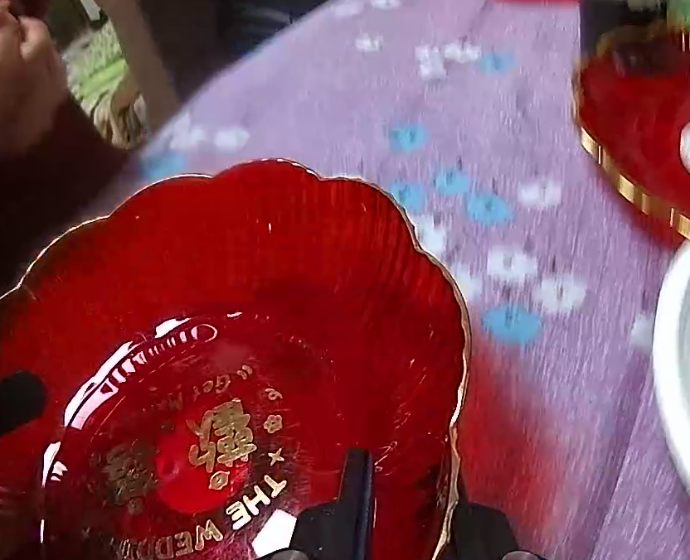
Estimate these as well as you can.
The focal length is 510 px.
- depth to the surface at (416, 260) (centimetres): 15
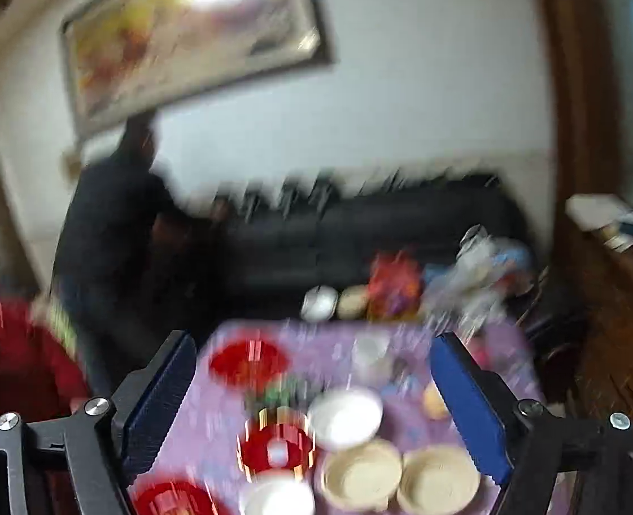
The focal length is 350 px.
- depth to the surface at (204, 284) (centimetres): 188
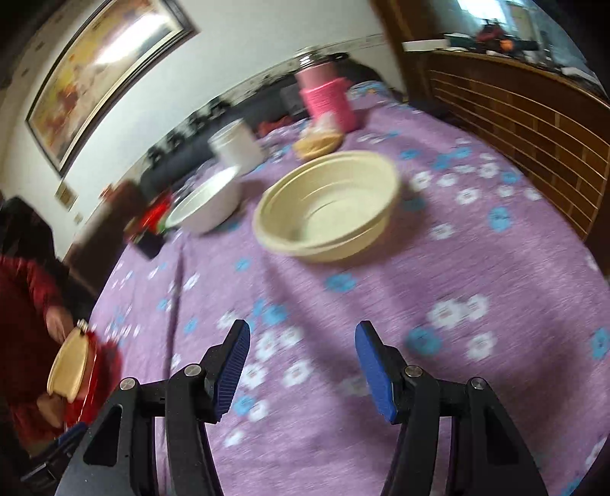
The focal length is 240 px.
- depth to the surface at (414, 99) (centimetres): 91
